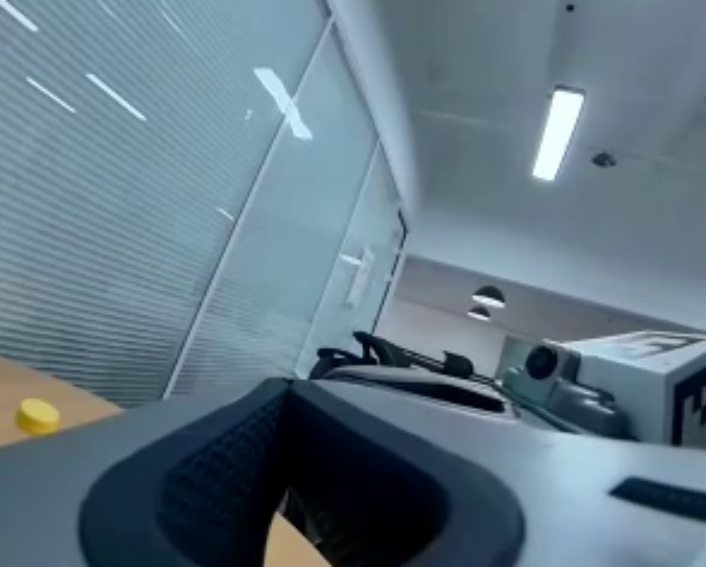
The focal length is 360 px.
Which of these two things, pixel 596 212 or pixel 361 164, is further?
pixel 596 212

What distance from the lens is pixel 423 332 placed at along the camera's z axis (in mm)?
5632

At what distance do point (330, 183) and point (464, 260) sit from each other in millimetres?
2602

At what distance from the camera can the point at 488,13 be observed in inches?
83.78

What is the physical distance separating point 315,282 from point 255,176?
0.939 metres

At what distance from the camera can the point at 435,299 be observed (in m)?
5.461

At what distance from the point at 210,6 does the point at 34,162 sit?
688 millimetres

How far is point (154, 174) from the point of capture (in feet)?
2.920

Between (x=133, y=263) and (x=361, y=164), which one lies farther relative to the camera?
(x=361, y=164)

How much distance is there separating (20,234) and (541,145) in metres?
3.103

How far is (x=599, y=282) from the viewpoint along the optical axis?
3859mm

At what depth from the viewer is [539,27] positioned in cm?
214.7

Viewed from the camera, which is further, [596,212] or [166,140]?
[596,212]

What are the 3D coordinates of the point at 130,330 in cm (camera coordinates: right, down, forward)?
(-67.5, 17.0, 100.9)

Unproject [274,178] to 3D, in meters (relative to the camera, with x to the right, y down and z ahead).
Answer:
(-0.319, -0.430, 1.433)

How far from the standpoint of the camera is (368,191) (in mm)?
2529

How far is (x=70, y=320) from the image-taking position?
796 millimetres

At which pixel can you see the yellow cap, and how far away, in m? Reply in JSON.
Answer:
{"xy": [39, 419], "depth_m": 0.268}
